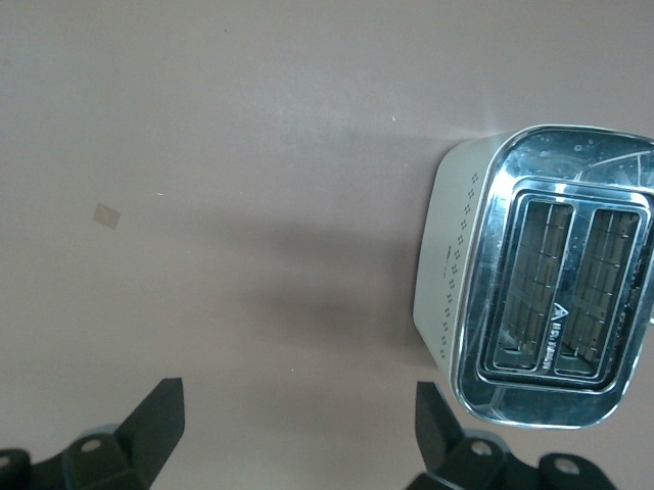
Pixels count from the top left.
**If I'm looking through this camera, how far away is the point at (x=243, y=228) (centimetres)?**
Approximately 48.7cm.

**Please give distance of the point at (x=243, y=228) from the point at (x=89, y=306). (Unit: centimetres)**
Approximately 22.8cm.

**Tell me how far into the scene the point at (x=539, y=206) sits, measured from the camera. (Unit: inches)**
Approximately 12.9in.

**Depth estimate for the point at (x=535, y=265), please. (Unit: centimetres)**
Approximately 33.5cm.

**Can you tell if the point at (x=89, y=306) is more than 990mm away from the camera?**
No.

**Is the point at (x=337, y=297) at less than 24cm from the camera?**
No.

